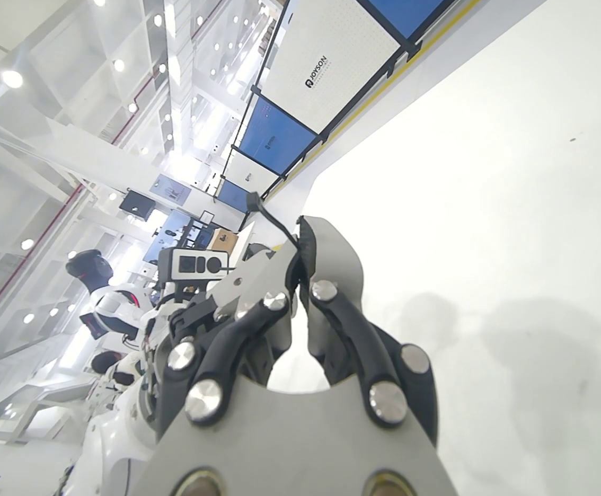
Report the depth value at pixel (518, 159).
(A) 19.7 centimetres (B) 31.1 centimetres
(A)
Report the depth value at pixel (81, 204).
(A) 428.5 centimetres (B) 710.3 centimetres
(A)
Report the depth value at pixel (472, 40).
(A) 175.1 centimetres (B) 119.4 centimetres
(B)
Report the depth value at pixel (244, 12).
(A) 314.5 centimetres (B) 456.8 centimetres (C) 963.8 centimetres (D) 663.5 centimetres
(B)
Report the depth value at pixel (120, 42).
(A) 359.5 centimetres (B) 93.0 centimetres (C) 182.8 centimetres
(A)
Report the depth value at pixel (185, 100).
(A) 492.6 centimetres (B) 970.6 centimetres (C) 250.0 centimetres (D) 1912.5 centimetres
(A)
